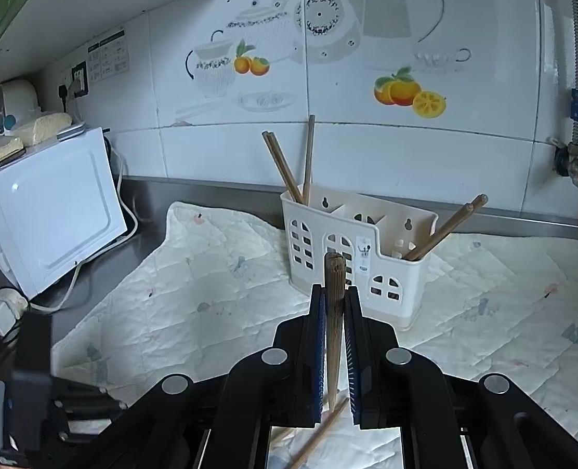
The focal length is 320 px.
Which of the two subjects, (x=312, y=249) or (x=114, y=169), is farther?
(x=114, y=169)

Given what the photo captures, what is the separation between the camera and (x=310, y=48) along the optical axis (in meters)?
0.400

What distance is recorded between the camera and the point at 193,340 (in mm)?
391

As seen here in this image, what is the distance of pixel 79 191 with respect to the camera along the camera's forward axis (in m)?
0.537

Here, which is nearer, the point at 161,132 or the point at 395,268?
the point at 395,268

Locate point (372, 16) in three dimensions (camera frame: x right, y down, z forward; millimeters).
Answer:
(103, -289, 343)

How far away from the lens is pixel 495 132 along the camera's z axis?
34.7cm

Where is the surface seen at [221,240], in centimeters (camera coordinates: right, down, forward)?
(-12.4, 1.1, 58.3)

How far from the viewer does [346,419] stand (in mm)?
277

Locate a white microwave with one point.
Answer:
(50, 215)

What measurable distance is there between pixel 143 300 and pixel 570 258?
0.658 metres

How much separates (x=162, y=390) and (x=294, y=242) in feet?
1.227

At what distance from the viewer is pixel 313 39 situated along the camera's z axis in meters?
0.392

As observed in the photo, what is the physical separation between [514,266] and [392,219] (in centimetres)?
21.0

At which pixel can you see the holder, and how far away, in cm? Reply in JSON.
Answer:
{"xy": [382, 272], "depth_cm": 35.1}

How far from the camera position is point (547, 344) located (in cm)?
29.0

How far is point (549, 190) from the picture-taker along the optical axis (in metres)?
0.343

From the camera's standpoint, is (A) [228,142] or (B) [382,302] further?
(A) [228,142]

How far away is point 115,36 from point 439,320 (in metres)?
0.814
